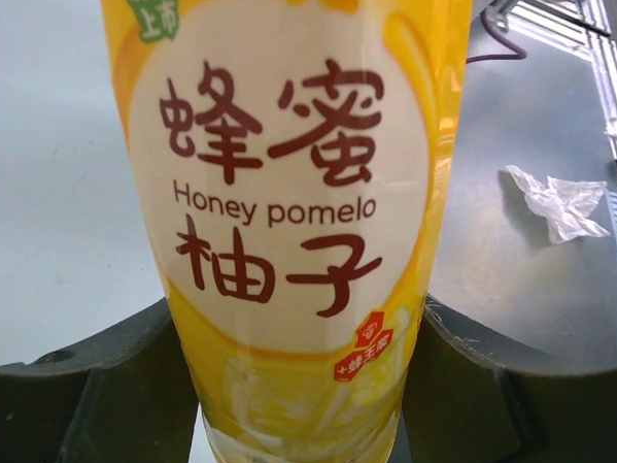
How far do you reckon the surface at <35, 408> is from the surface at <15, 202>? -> About 37.6 centimeters apart.
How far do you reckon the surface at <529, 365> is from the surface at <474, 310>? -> About 43.7 centimeters apart.
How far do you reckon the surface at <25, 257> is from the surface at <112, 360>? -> About 33.5 centimeters apart.
